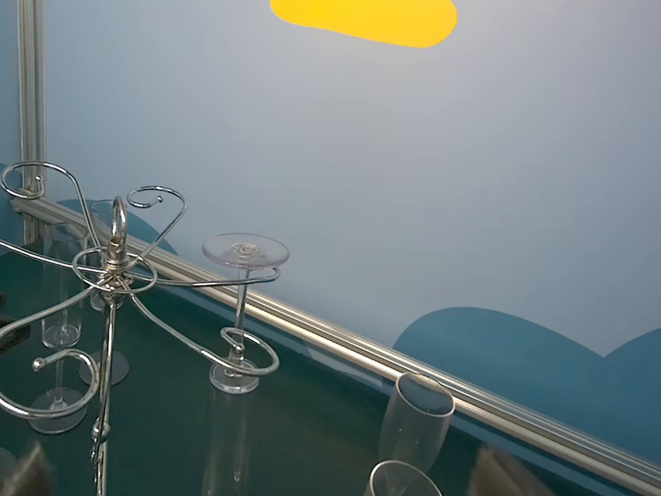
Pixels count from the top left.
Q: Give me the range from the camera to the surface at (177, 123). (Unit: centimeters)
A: 74.7
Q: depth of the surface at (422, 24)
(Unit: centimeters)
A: 59.2
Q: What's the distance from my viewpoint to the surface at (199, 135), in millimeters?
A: 740
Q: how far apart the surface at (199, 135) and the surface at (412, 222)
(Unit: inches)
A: 14.5
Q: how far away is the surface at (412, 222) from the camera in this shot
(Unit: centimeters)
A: 68.3
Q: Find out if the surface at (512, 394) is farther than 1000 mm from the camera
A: no
